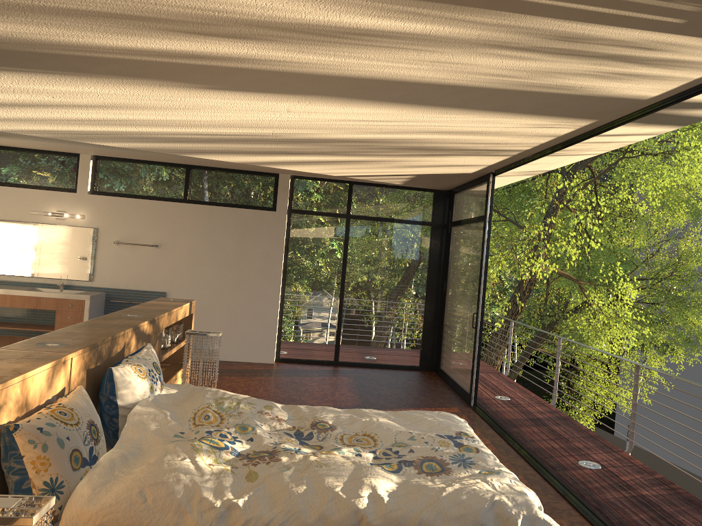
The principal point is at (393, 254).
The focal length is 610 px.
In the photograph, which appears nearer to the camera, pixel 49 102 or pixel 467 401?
pixel 49 102

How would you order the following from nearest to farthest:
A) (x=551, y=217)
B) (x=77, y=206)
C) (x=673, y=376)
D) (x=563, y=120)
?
(x=563, y=120)
(x=673, y=376)
(x=77, y=206)
(x=551, y=217)

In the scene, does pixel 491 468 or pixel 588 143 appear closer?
pixel 491 468

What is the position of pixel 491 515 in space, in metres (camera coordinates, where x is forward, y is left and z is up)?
(2.28, -0.37, -0.98)

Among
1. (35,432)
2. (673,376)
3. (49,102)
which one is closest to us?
(35,432)

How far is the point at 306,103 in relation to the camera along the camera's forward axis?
279 cm

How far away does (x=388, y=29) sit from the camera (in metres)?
1.91

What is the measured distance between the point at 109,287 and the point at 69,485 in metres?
5.96

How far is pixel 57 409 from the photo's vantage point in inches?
90.7

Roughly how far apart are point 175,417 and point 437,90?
1.99 metres

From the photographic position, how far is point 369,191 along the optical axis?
815 cm

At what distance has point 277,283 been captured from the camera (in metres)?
7.90

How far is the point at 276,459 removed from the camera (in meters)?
2.52

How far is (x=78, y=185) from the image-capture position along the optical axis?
24.8 feet

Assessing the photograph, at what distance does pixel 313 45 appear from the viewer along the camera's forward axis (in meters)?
2.01

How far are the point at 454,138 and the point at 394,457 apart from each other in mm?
2170

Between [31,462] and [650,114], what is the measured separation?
361 centimetres

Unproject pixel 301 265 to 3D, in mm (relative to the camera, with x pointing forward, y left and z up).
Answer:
(8039, 1222, -152)

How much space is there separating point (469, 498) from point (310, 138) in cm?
227

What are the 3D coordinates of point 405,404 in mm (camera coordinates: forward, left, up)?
(6287, -124, -1563)

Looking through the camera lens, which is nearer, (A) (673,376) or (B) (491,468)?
(B) (491,468)

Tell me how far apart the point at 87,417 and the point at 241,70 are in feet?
4.89

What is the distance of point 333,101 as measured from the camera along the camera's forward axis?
9.19ft
